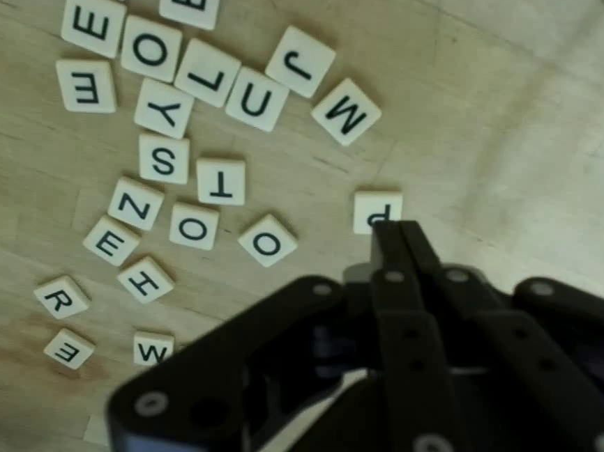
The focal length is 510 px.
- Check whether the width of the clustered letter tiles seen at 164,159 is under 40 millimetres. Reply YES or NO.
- YES
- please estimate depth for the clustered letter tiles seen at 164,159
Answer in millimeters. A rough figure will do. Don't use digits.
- One hundred ninety-six millimetres
